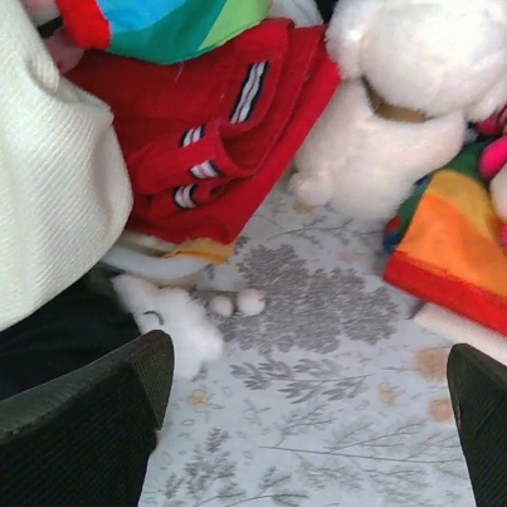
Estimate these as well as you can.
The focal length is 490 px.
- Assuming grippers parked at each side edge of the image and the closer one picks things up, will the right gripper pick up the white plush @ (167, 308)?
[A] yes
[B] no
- [B]
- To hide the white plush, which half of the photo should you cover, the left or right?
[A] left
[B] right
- [A]
